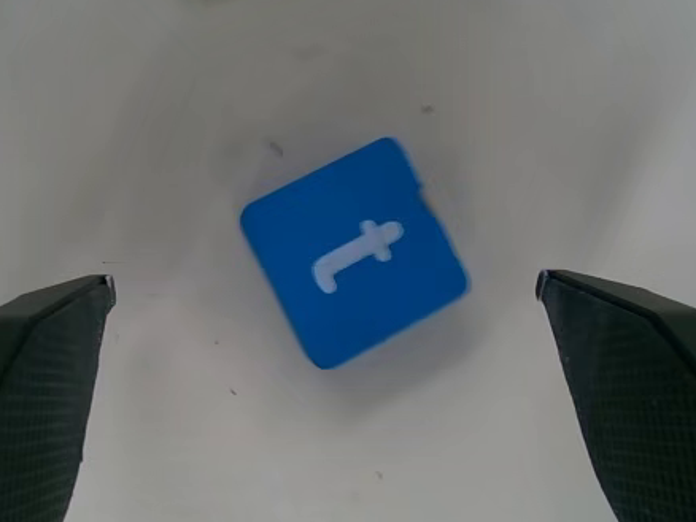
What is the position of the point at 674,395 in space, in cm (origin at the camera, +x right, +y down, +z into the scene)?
(3.6, 1.5, 7.3)

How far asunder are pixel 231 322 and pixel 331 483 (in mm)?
40

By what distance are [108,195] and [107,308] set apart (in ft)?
0.129

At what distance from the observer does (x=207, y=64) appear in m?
0.135

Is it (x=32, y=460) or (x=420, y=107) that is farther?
(x=420, y=107)

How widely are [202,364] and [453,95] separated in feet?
0.265

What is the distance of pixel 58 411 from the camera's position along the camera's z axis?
0.256 feet

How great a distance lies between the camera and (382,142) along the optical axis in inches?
4.67

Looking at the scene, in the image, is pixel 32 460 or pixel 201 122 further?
pixel 201 122

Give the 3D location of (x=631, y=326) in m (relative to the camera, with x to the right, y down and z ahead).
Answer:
(0.035, 0.008, 0.081)

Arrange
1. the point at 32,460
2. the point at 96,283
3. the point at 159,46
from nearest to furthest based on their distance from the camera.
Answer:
the point at 32,460 < the point at 96,283 < the point at 159,46

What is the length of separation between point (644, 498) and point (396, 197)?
62 mm

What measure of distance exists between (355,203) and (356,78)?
0.124 ft

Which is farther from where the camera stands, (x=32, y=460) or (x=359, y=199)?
(x=359, y=199)

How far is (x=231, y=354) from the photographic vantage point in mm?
131

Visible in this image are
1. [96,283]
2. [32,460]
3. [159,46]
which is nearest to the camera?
[32,460]

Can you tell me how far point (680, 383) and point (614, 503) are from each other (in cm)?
2.3

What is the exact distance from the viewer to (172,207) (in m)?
0.132

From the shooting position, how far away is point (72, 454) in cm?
8.4

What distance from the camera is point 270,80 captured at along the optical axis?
0.137 m

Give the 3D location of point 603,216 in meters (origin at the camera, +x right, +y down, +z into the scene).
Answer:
(0.057, -0.010, 0.145)

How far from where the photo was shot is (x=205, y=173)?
0.134 meters

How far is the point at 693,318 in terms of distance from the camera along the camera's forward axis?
7.7cm
